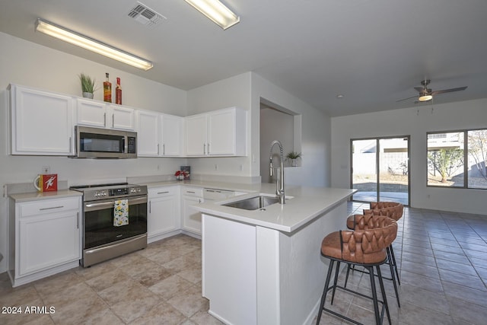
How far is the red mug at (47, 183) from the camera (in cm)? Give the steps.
Endpoints: (33, 182), (57, 182)
Actual span ≈ 31.2 cm
Span in pixels = 57 - 33 = 24 px
Focal length ≈ 220 px
Distance from the camera = focal length * actual span / span in pixels = 220 * 31.2 / 24 = 286.0 cm
